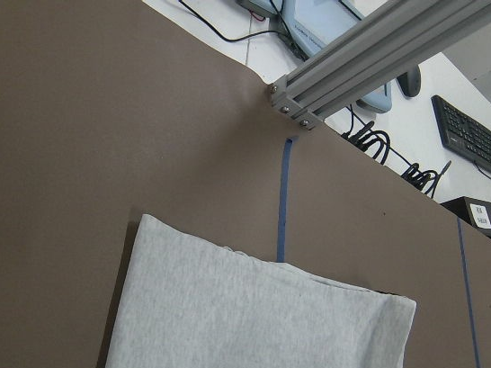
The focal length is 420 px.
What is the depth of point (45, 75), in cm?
31.9
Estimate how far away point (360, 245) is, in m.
0.505
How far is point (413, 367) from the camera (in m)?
0.498
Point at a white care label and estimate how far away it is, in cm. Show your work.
Location: (479, 211)
Endpoints: (477, 205), (484, 228)
Span in pixels = √((484 - 477)² + (228 - 205)²) = 24 px
True span ≈ 4.8 cm
Depth = focal length × true span / span in pixels = 420 × 4.8 / 24 = 84.0 cm
